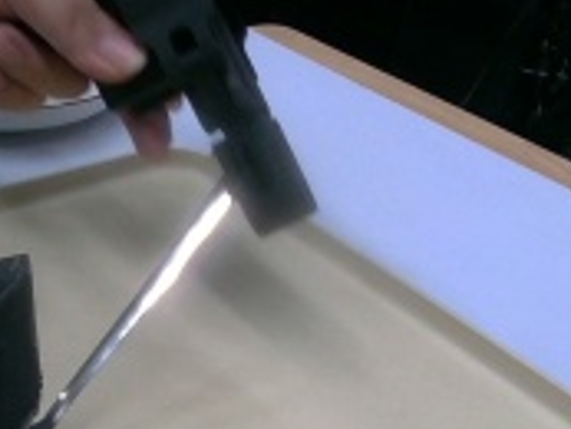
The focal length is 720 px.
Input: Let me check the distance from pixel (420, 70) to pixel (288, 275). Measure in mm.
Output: As the crow flies, pixel (420, 70) to pixel (288, 275) is 1810 mm.
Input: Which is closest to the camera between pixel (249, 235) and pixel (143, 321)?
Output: Looking at pixel (249, 235) and pixel (143, 321), the camera sits closer to pixel (143, 321).
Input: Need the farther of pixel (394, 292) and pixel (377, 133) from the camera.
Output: Comparing pixel (377, 133) and pixel (394, 292), the more distant object is pixel (377, 133).
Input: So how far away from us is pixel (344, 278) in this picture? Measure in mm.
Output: The distance between the lens and pixel (344, 278) is 368 mm.
